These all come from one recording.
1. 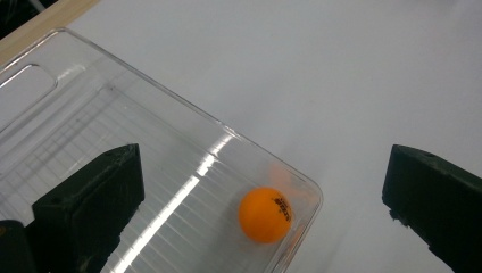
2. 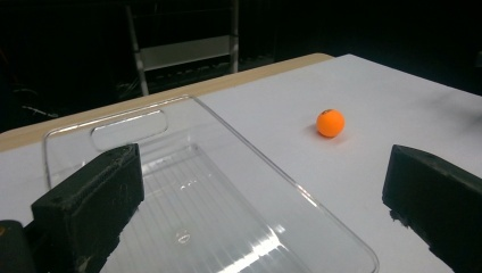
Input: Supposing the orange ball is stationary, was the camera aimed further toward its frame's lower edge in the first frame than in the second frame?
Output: no
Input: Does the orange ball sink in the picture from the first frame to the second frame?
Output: no
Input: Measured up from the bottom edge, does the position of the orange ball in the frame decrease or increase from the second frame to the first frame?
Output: decrease
